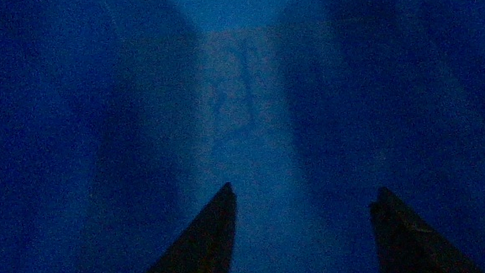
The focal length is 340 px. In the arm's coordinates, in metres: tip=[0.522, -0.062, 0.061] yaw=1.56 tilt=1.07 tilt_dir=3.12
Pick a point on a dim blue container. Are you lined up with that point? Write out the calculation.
Dim blue container: at (250, 102)
Spot straight below the gripper: (287, 259)
Gap right in the picture ≈ -0.029 m
Gap up in the picture ≈ 0.125 m
Picture right, in the arm's axes = (cos(yaw), sin(yaw)) = (cos(1.56), sin(1.56)) = (0.011, 1.000)
Picture up, in the arm's axes = (-sin(yaw), cos(yaw)) = (-1.000, 0.011)
Move = gap right × picture right + gap up × picture up = -0.029 × (0.011, 1.000) + 0.125 × (-1.000, 0.011) = (-0.125, -0.028) m
New position = tip + move = (0.522, -0.062) + (-0.125, -0.028) = (0.397, -0.090) m
Length of the move = √((-0.125)² + (-0.028)²) = 0.128 m
Lined up (within 0.02 m)? 0.128 ≥ 0.02, so no
